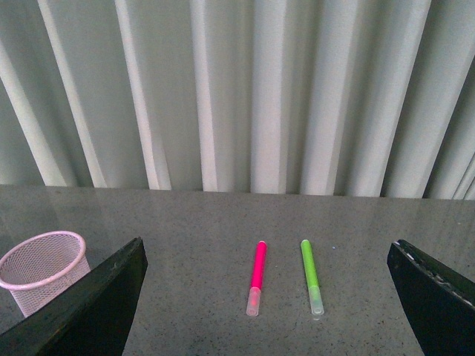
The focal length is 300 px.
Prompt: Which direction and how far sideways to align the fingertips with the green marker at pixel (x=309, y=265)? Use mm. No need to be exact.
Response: 99 millimetres right

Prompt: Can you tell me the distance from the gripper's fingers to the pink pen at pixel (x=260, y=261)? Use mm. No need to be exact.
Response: 365 millimetres

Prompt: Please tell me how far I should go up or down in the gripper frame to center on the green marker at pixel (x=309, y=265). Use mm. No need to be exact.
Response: 263 millimetres down

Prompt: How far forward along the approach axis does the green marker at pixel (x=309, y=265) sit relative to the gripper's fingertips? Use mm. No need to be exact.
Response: 247 millimetres

